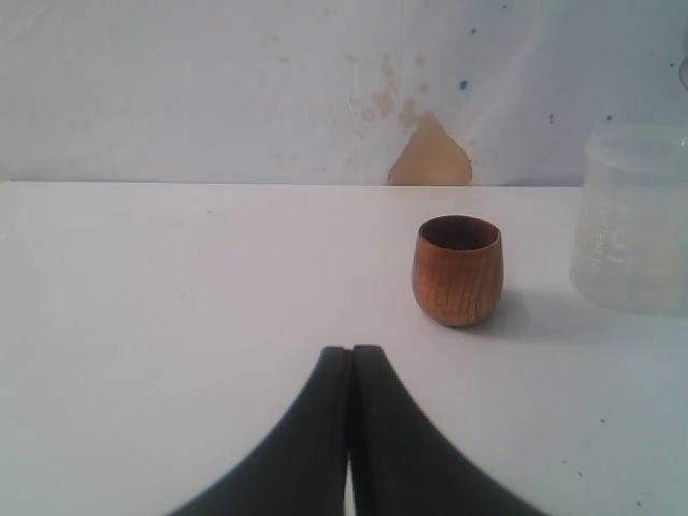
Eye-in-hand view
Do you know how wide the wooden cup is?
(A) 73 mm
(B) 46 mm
(A)
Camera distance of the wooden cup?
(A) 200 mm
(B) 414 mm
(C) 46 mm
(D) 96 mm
(B)
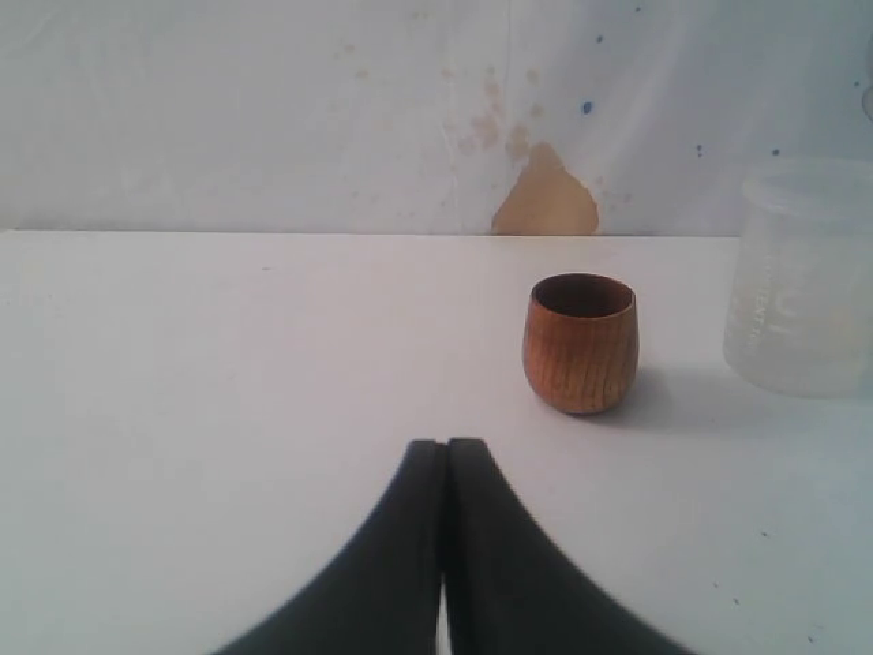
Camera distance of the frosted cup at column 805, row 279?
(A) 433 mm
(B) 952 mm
(A)
